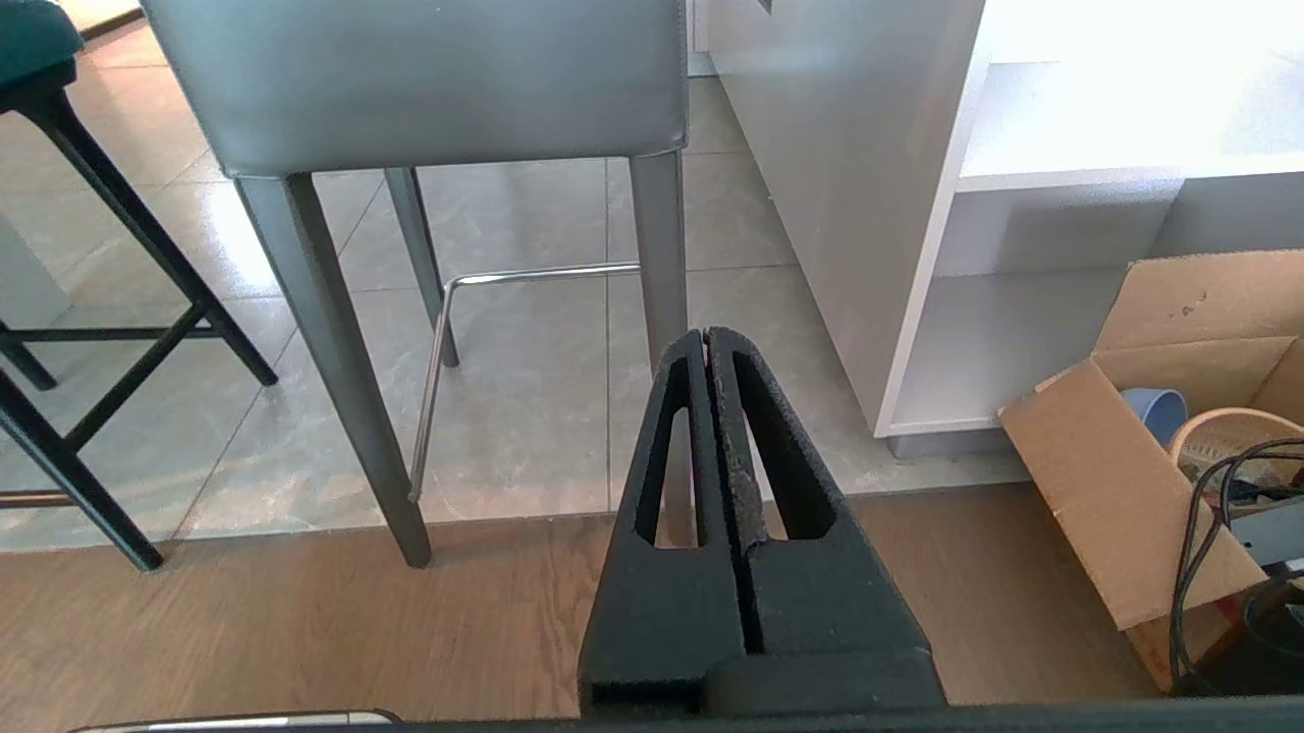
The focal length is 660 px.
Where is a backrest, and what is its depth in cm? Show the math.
Pixel: (332, 85)
Endpoints: (182, 88), (686, 88)
Size in the image = 686 - 182 = 504 px
True size ≈ 38.5 cm
Depth = focal length * true size / size in the image = 660 * 38.5 / 504 = 50.4 cm
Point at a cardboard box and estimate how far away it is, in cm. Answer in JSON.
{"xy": [1202, 329], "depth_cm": 77.6}
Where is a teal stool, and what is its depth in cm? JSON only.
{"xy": [34, 72], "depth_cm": 72.9}
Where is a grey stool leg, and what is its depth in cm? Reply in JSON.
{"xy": [282, 205], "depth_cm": 56.4}
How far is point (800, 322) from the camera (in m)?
1.24
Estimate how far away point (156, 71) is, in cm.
266.5
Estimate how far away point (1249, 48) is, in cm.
87.6
